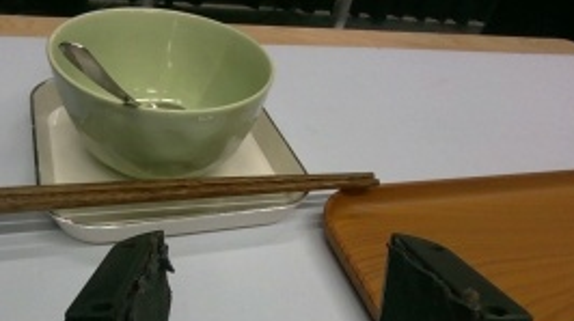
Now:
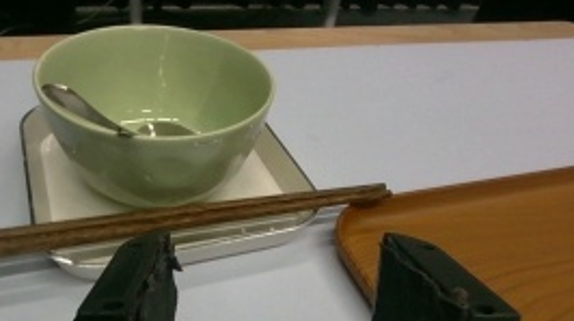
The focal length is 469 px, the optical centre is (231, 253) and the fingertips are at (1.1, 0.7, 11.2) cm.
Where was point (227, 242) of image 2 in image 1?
[220, 215]
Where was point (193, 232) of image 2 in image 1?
[188, 205]
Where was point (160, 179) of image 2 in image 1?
[161, 152]
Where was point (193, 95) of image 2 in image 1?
[197, 79]
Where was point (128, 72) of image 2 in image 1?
[136, 52]
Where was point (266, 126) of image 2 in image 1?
[264, 111]
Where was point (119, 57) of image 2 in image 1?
[129, 37]
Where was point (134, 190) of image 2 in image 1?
[136, 161]
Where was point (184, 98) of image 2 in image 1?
[188, 81]
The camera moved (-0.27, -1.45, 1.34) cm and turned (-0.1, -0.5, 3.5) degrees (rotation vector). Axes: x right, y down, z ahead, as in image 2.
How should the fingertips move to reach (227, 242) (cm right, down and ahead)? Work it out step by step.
Same point in image 1: (220, 215)
Lens distortion: small
Without the rotation = (220, 215) rotated by (0.1, 0.5, -3.5) degrees = (222, 215)
Shift in y = 215 − 242 = -27 px
Pixels from centre = 215 − 253 = -38 px
Depth = (focal length × move down − pixels from centre × move ahead) ÷ shift = (469 × (-1.45) − (-38) × 1.34) ÷ (-27) = (-680.05 − (-50.92)) ÷ (-27) = -629.13 ÷ (-27) = 23.3 cm
Right of the camera = (x − centre x) × depth ÷ focal length = (227 − 231) × 23.3 ÷ 469 = -0.2 cm
Down from the camera = (y − centre y) × depth ÷ focal length = (242 − 253) × 23.3 ÷ 469 = -0.5 cm
Offset = (right, down, depth) − fingertips = (-0.2, -0.5, 23.3) − (1.1, 0.7, 11.2) = (-1.3, -1.2, 12.1) cm
Between the fingers? no
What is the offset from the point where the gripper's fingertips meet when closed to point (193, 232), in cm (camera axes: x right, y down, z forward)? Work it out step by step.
Same point in image 1: (188, 205)
Lens distortion: small
Without the rotation = (188, 205) rotated by (0.1, 0.5, -3.5) degrees = (189, 207)
Shift in y = 207 − 232 = -25 px
Pixels from centre = 207 − 253 = -46 px
Depth = (focal length × move down − pixels from centre × move ahead) ÷ shift = (469 × (-1.45) − (-46) × 1.34) ÷ (-25) = (-680.05 − (-61.64)) ÷ (-25) = -618.41 ÷ (-25) = 24.7 cm
Right of the camera = (x − centre x) × depth ÷ focal length = (193 − 231) × 24.7 ÷ 469 = -2.0 cm
Down from the camera = (y − centre y) × depth ÷ focal length = (232 − 253) × 24.7 ÷ 469 = -1.1 cm
Offset = (right, down, depth) − fingertips = (-2.0, -1.1, 24.7) − (1.1, 0.7, 11.2) = (-3.1, -1.8, 13.5) cm
Between the fingers? no
